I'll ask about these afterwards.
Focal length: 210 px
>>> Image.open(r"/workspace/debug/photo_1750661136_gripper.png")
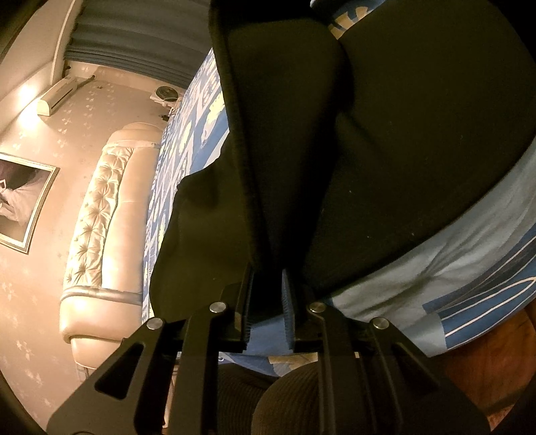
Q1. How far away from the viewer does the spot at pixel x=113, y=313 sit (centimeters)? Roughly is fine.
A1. 75

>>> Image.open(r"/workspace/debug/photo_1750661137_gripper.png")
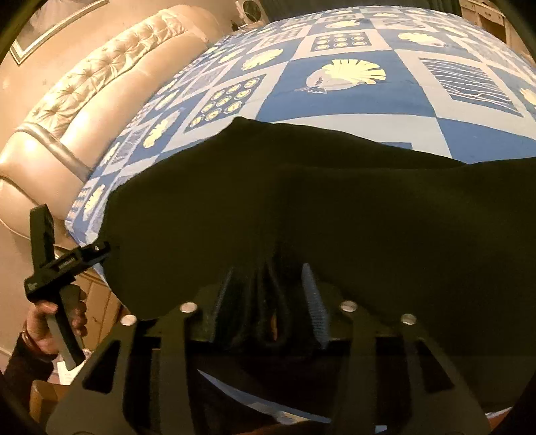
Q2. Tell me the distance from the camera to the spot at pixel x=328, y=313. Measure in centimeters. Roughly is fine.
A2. 7

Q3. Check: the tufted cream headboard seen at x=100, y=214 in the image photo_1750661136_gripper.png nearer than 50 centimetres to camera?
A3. no

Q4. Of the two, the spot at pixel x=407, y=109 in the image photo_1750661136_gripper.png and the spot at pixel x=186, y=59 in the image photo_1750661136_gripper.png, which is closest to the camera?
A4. spot at pixel x=407, y=109 in the image photo_1750661136_gripper.png

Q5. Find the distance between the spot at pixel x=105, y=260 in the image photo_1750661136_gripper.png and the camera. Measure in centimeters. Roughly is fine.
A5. 90

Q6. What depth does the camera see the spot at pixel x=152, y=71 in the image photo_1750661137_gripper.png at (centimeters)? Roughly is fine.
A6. 83

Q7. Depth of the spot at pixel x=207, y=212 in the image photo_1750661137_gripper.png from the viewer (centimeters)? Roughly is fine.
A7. 18

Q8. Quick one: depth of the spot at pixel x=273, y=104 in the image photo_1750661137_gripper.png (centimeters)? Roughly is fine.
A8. 27

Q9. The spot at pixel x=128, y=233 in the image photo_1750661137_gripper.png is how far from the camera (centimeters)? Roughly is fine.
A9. 22

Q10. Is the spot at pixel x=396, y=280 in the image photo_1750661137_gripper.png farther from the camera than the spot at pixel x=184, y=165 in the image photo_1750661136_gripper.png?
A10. no

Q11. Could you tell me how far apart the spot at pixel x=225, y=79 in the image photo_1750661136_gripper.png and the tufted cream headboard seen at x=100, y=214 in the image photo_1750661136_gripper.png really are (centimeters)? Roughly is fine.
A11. 145

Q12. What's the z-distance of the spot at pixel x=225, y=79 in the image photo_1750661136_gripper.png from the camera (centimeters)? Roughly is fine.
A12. 10

